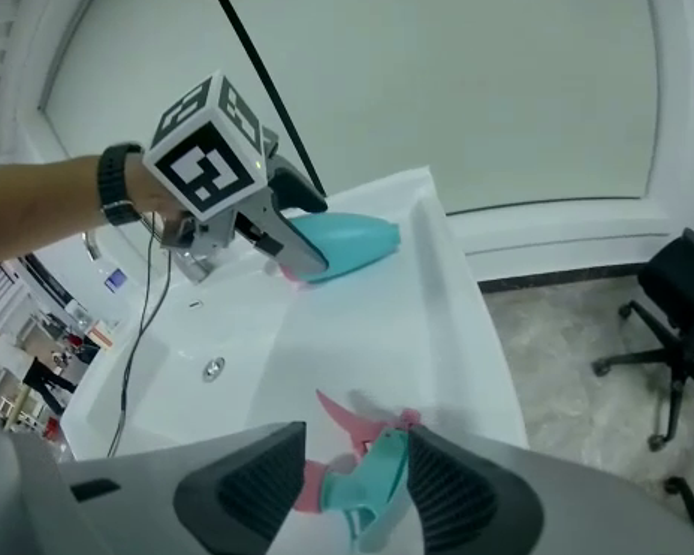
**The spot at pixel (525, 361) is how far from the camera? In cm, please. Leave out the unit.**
72.9

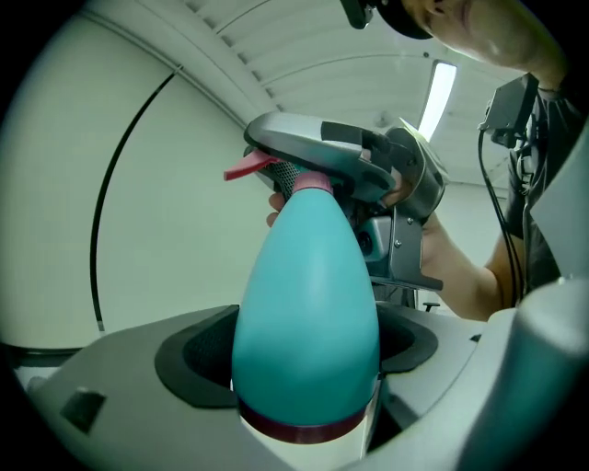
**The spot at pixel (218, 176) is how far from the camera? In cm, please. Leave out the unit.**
106.4

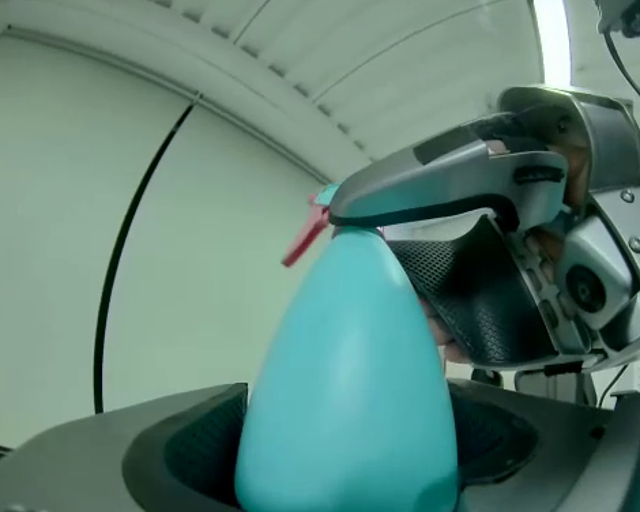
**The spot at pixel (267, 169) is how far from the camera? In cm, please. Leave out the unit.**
140.8

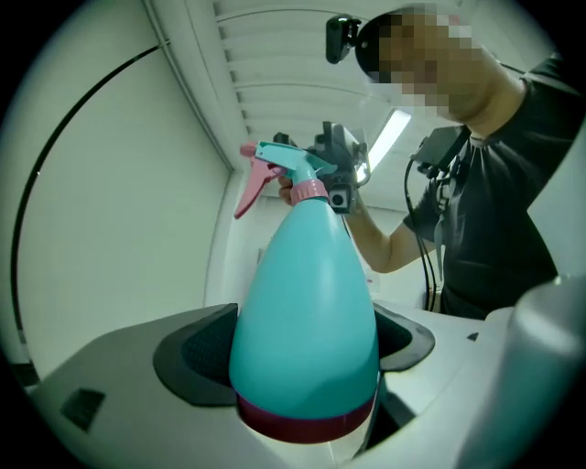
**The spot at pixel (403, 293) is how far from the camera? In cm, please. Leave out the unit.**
219.9

